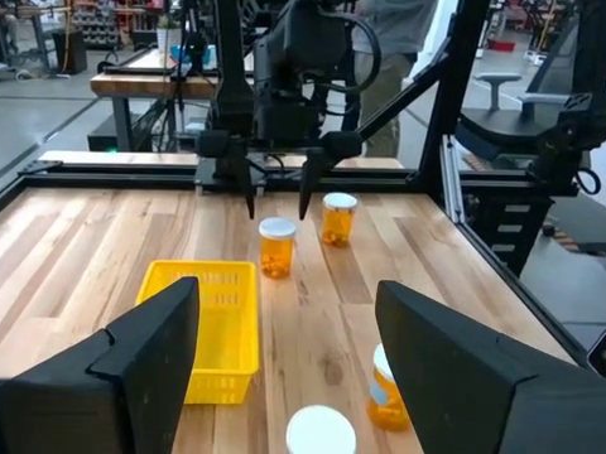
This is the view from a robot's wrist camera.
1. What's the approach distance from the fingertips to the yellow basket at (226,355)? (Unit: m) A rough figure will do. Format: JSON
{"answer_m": 0.24}
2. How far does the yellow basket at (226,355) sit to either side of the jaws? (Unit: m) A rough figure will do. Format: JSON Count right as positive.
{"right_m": -0.04}
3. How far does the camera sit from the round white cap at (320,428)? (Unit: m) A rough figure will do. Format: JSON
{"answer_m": 0.27}
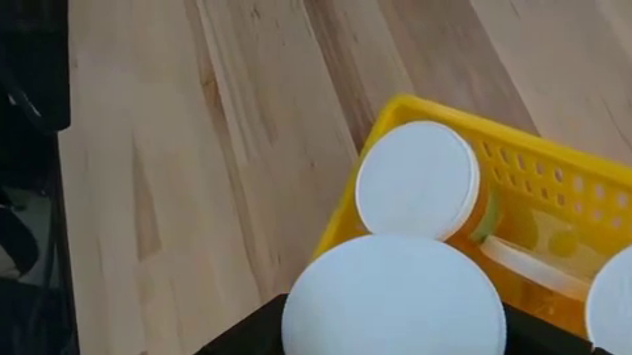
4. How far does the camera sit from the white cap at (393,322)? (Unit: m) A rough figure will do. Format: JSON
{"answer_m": 0.08}
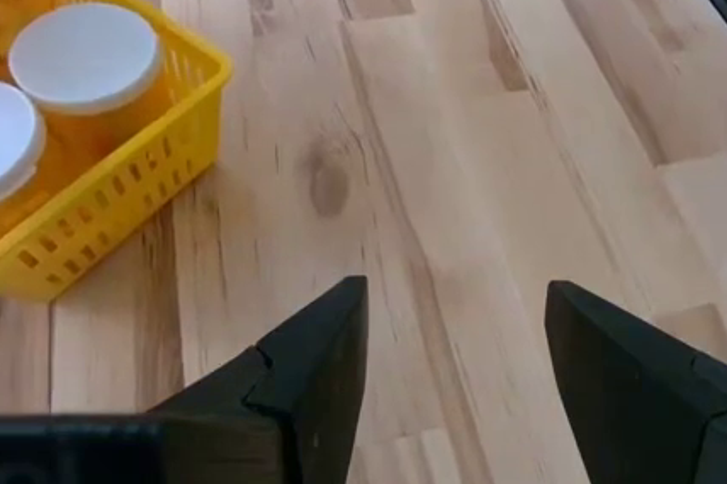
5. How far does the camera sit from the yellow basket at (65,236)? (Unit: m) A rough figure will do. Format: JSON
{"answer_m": 0.18}
